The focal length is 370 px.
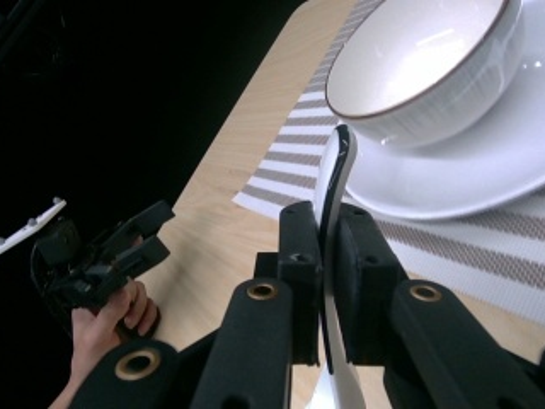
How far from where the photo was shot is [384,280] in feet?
0.240

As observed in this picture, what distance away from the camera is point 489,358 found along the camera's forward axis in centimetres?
5.1

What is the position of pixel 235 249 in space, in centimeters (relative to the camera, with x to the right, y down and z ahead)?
(-3.6, 4.5, 37.1)

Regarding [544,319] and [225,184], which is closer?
[544,319]

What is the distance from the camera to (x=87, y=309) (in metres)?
0.362

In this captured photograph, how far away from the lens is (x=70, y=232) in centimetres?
36.4

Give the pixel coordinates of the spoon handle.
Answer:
(334, 174)

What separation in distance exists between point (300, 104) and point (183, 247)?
8.91 inches

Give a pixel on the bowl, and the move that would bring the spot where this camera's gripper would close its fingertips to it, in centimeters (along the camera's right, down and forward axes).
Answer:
[424,58], offset (8.6, -10.0, 12.2)

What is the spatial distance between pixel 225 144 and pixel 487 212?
402 millimetres

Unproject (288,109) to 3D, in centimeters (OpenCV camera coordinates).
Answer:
(2.0, -11.3, 44.3)

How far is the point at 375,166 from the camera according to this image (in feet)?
0.874

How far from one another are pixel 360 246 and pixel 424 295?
0.055 ft

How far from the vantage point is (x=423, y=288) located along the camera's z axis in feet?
0.229

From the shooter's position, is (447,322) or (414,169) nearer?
(447,322)

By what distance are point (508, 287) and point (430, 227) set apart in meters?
0.057

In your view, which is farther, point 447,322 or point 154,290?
point 154,290

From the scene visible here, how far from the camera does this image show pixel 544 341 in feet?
0.492

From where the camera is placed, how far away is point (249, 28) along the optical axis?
1176mm
